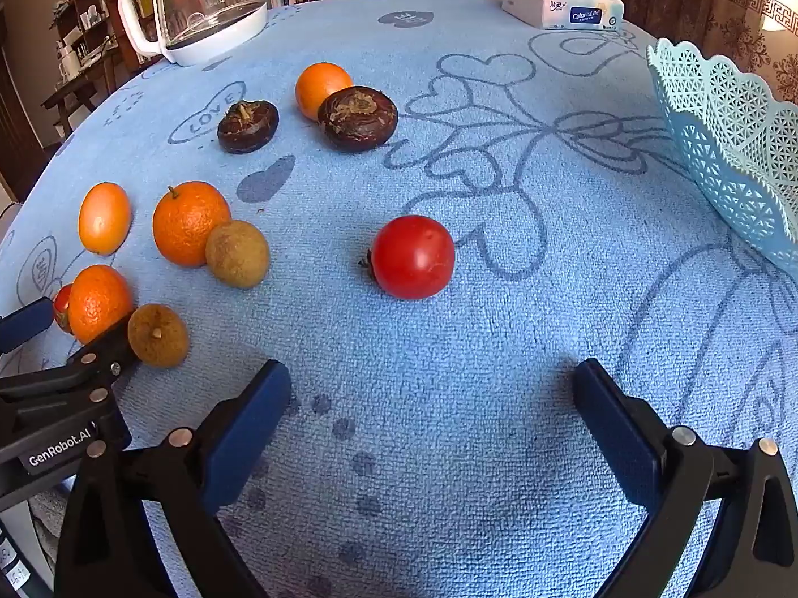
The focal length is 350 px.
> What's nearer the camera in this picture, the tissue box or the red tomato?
red tomato
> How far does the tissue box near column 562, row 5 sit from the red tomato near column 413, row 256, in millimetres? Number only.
356
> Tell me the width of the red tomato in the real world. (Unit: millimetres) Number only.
29
